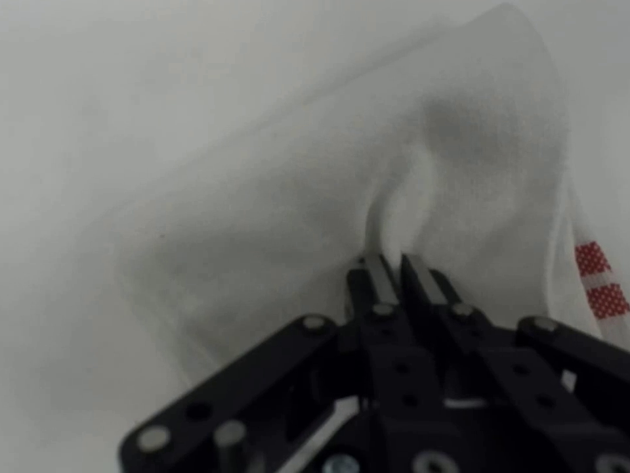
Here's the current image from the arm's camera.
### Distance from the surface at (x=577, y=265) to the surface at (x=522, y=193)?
3.5 centimeters

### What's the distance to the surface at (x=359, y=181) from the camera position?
16.7 centimeters

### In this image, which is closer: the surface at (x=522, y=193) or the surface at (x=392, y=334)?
the surface at (x=392, y=334)

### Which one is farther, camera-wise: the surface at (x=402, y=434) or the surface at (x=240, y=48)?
the surface at (x=240, y=48)

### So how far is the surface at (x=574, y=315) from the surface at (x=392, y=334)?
8.9 centimeters

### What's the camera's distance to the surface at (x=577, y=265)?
17.3 centimeters

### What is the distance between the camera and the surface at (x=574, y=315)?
17.2 centimeters

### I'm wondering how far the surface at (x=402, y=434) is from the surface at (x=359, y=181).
10.2 centimeters

